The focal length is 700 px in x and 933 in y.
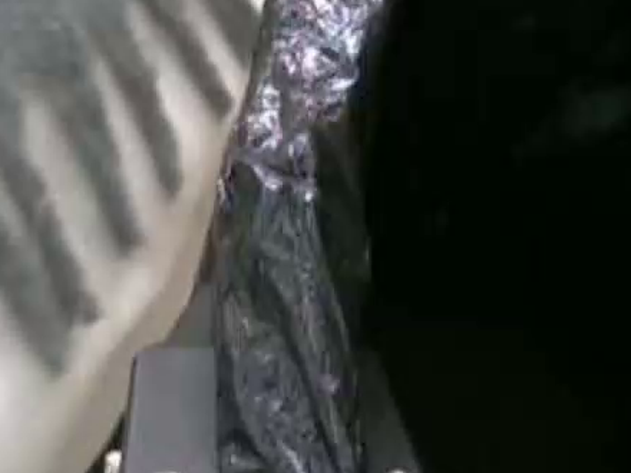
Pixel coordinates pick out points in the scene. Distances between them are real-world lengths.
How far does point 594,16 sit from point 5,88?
22.7 centimetres

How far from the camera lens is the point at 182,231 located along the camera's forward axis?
37.7 centimetres

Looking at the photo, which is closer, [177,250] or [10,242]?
[10,242]

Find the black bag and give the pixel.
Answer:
[293,403]

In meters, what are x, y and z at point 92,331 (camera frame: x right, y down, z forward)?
(-0.101, 0.032, 0.307)

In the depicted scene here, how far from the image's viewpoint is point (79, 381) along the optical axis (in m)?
0.30

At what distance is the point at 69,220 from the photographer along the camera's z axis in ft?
1.01

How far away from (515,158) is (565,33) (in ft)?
0.10

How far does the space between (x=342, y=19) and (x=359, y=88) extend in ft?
0.04

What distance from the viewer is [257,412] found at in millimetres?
100

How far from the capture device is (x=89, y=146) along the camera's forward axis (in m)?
0.33

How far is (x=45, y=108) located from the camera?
1.016ft

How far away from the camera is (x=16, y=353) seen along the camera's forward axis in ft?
0.89

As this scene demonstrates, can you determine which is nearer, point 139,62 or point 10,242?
point 10,242

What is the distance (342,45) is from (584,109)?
101mm

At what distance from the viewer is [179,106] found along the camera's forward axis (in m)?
0.39

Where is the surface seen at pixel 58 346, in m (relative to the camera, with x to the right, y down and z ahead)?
(-0.111, 0.035, 0.289)
